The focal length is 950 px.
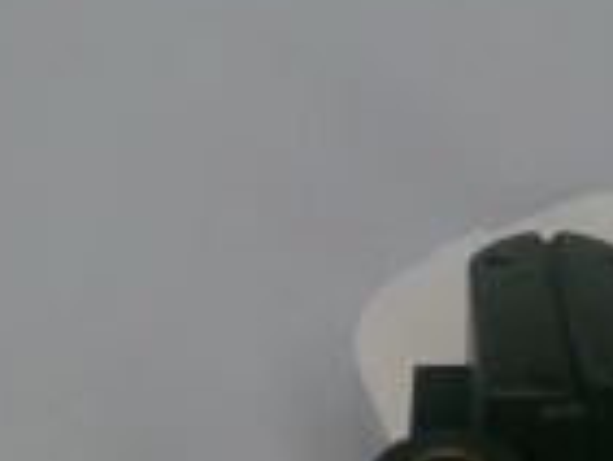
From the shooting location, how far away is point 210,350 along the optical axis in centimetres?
19.9

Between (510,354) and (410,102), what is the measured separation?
15.3 cm

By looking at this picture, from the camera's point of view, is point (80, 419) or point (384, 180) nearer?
point (80, 419)

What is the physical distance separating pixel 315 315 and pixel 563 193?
0.206 feet

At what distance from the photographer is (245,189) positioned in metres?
0.22

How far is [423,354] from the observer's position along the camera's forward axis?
16.0cm

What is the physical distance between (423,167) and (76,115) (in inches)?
3.25

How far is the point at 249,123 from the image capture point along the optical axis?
22.6 cm

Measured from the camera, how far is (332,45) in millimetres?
236

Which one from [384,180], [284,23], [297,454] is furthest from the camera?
[284,23]

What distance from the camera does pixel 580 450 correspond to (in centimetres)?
7.2

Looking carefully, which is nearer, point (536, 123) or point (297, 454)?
point (297, 454)

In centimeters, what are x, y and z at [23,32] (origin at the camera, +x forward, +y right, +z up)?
(24.6, -6.8, 4.9)

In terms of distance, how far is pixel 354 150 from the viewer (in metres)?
0.22

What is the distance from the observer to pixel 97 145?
227mm

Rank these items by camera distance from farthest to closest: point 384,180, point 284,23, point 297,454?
point 284,23
point 384,180
point 297,454

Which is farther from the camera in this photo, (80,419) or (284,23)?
(284,23)

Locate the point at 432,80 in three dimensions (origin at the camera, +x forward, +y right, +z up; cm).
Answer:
(22.8, 3.1, 3.6)

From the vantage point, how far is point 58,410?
0.644ft

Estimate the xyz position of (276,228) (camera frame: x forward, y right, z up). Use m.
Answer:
(0.212, -0.006, 0.000)

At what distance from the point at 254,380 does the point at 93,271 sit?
44mm

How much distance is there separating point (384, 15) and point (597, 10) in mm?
54

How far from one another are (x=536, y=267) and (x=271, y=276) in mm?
116
